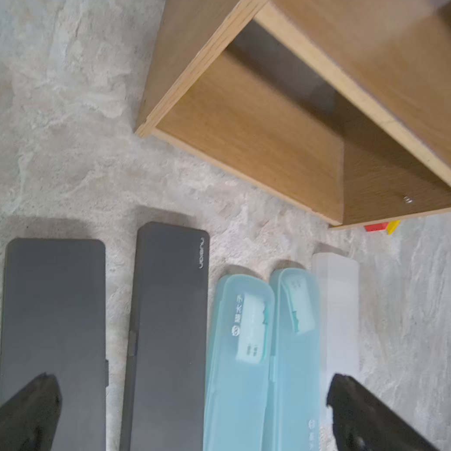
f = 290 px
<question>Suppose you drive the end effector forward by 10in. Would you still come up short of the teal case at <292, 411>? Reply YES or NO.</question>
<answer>NO</answer>
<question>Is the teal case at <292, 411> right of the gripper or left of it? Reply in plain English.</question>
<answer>The teal case at <292, 411> is positioned to the gripper's right.</answer>
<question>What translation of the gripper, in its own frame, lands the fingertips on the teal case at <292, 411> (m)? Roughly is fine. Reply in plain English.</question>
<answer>Using the gripper's own axes, the move from the fingertips to the teal case at <292, 411> is 0.11m right, 0.24m down and 0.14m forward.</answer>
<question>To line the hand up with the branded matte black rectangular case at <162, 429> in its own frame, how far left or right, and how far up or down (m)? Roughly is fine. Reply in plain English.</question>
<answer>To center the branded matte black rectangular case at <162, 429> on the tool axis, the gripper moves 0.03m left and 0.16m down.</answer>
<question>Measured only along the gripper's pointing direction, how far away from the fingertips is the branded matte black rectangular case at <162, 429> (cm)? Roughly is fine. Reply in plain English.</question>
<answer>Counting only the direction the gripper points, the branded matte black rectangular case at <162, 429> is ahead of the jaw tips by 8cm.</answer>
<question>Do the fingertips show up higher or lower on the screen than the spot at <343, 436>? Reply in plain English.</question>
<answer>In the photo, the fingertips appear higher than the spot at <343, 436>.</answer>
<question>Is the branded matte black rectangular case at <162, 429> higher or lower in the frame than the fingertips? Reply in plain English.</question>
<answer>In the frame, the branded matte black rectangular case at <162, 429> appears lower than the fingertips.</answer>
